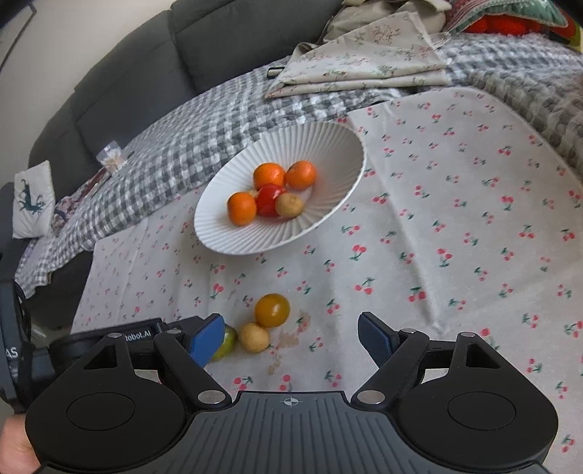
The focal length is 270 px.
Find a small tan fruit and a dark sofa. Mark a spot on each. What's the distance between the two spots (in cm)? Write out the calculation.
Small tan fruit: at (253, 337), depth: about 21.3 cm
Dark sofa: at (153, 73), depth: about 72.7 cm
Offset across the image: about 85.0 cm
Depth offset = 72.7 - 21.3 = 51.4 cm
Straight-line distance = sqrt(offset across the image^2 + depth offset^2) = sqrt(85.0^2 + 51.4^2) = 99.3 cm
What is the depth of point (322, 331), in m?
0.21
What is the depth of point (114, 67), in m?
0.71
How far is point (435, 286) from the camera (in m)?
0.19
